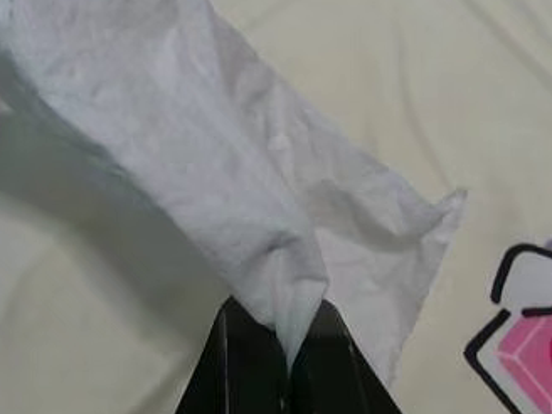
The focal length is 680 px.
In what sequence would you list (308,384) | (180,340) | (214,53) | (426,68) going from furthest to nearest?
(426,68) > (180,340) > (214,53) > (308,384)

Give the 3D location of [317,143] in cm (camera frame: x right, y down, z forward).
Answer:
(0.8, -1.2, 13.3)

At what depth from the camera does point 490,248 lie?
0.627 feet

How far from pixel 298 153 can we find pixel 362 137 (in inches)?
2.53

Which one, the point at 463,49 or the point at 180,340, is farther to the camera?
the point at 463,49

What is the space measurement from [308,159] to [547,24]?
13.0cm

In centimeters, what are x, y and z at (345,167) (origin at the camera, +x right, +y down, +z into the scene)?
(1.3, -0.8, 13.2)

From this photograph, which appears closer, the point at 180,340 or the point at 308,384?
the point at 308,384

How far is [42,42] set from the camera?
3.65 inches

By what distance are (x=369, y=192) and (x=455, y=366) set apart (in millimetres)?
75

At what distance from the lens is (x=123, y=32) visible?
101mm

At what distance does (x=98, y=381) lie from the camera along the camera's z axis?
0.173 meters

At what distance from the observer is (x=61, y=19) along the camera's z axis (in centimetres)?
9.6

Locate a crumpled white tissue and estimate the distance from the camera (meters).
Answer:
[130,132], 0.093 meters

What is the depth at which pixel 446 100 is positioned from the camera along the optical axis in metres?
0.203

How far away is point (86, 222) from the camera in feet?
0.597

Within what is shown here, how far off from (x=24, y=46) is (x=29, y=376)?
0.110 meters

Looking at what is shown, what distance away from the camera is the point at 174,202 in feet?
0.293
